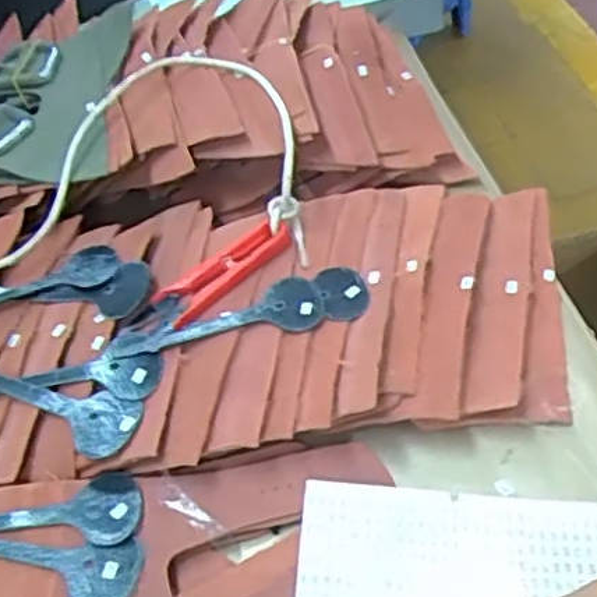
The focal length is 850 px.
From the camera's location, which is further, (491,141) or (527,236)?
(491,141)

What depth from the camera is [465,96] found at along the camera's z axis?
5.518ft

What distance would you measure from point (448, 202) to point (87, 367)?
22.5 cm

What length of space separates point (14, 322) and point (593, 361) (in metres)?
0.302

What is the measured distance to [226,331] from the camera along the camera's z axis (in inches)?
17.04

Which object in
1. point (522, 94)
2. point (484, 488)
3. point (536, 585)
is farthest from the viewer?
point (522, 94)

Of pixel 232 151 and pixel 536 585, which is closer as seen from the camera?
pixel 536 585

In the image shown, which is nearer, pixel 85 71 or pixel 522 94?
pixel 85 71

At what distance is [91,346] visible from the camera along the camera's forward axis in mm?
432

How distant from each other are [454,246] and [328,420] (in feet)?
0.425

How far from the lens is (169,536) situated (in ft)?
1.263

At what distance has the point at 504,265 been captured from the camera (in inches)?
18.35

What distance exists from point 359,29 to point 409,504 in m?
0.362

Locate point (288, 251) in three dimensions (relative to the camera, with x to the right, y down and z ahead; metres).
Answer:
(-0.006, -0.025, 0.457)

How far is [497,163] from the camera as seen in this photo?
1.570m

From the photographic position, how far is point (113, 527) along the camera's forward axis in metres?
0.383

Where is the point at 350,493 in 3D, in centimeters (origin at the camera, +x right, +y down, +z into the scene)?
(2.4, 8.8, 38.8)

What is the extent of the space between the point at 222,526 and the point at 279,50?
0.300 meters

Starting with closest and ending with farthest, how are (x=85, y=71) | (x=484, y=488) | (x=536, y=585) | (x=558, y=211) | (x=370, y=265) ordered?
(x=536, y=585) < (x=484, y=488) < (x=370, y=265) < (x=85, y=71) < (x=558, y=211)

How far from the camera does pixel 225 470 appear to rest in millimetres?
408

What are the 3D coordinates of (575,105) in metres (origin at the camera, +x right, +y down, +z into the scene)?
(0.557, -0.389, 1.707)

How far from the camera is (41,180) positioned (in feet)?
1.583

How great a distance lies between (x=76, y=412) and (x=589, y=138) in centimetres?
142.3
